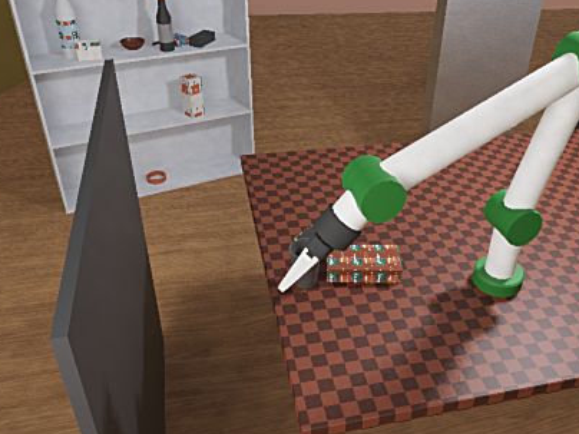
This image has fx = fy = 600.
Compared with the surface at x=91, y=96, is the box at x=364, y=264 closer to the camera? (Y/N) Y
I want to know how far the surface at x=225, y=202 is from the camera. ~2.85 m
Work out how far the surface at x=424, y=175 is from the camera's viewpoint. ~0.99 m
